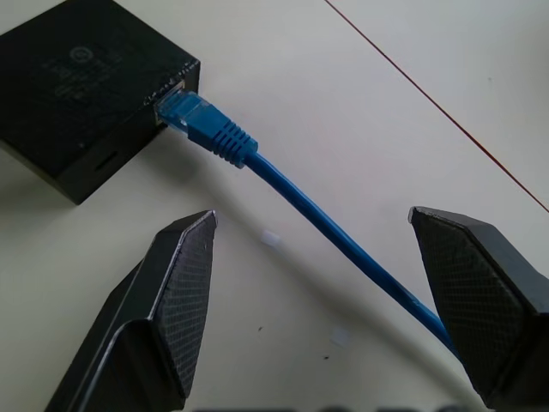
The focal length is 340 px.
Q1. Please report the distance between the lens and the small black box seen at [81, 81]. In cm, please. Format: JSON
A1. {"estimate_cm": 10.0}

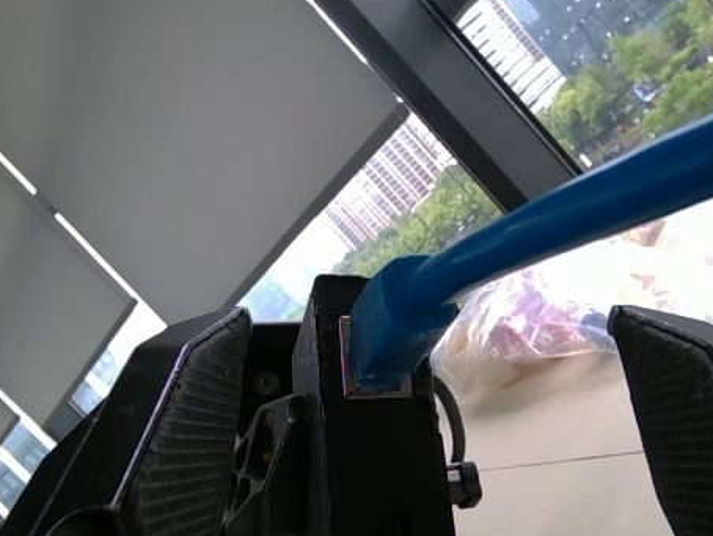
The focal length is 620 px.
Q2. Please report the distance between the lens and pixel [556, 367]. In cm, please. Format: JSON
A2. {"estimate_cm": 58.2}

